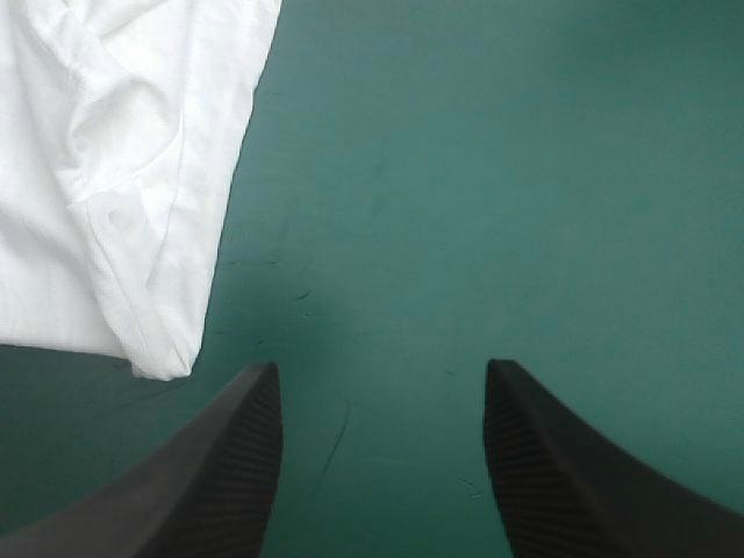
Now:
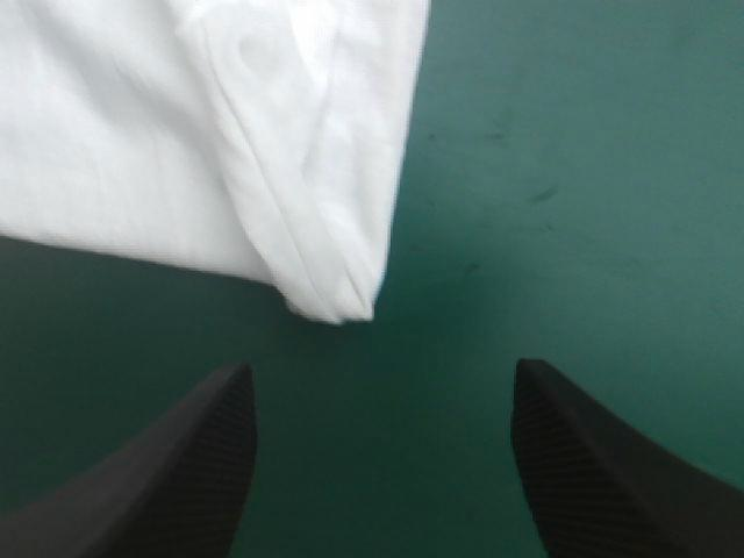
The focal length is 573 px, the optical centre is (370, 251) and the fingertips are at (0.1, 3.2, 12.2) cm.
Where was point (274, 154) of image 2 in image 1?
[128, 274]
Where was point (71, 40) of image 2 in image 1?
out of view
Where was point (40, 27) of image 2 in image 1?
out of view
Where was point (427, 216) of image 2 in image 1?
[229, 311]
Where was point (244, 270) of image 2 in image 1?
[104, 349]
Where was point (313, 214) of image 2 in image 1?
[152, 309]
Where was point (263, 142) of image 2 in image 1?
[121, 267]
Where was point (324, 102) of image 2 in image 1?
[162, 244]
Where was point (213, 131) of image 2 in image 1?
[88, 263]
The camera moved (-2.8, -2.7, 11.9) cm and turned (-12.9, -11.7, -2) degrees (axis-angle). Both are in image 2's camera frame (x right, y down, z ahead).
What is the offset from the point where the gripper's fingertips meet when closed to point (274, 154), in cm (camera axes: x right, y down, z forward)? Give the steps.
In image 1: (128, 274)
Lens distortion: small, but the point shifts too little to triangulate reliably
Estimated depth ≈ 16.6 cm
Right of the camera = (x - centre x) * depth / focal length = (274 - 370) * 16.6 / 573 = -2.8 cm
Down from the camera = (y - centre y) * depth / focal length = (154 - 251) * 16.6 / 573 = -2.8 cm
Offset = (right, down, depth) - fingertips = (-2.8, -2.8, 16.6) - (0.1, 3.2, 12.2) = (-2.9, -6.0, 4.4) cm
If I closed now, would that point be between the fingertips? no
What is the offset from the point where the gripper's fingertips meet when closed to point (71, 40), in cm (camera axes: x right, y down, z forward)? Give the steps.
In image 1: out of view, so can't triangulate
Estimated depth ≈ 16.4 cm
Right of the camera = (x - centre x) * depth / focal length = (71 - 370) * 16.4 / 573 = -8.6 cm
Down from the camera = (y - centre y) * depth / focal length = (40 - 251) * 16.4 / 573 = -6.0 cm
Offset = (right, down, depth) - fingertips = (-8.6, -6.0, 16.4) - (0.1, 3.2, 12.2) = (-8.7, -9.2, 4.2) cm
If I closed now, would that point be between the fingertips? no
